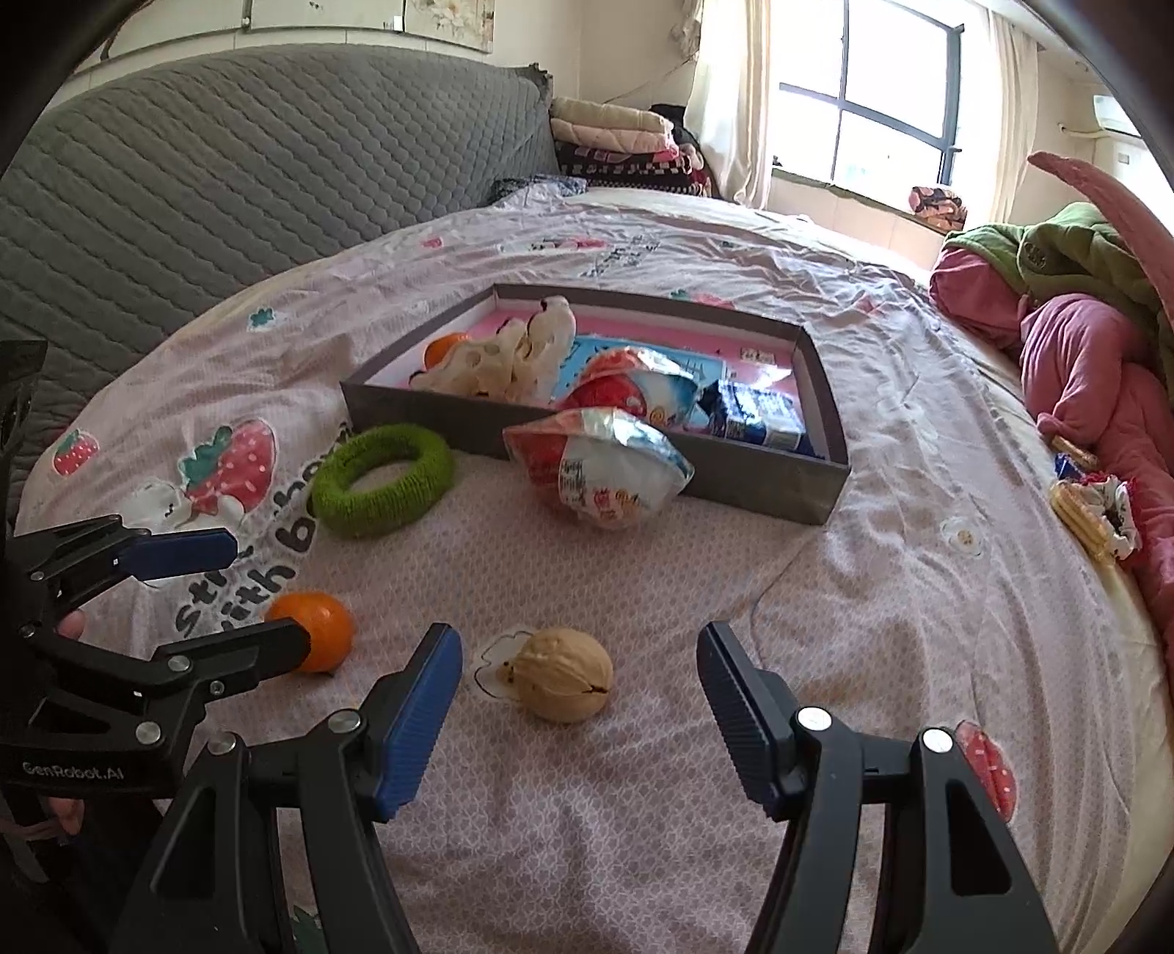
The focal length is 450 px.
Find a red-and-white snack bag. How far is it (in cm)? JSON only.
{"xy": [602, 470], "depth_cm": 17.1}
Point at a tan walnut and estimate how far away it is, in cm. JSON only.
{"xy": [563, 674], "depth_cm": 13.7}
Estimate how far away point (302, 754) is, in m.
0.06
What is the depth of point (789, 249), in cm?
69.5
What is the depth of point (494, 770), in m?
0.13
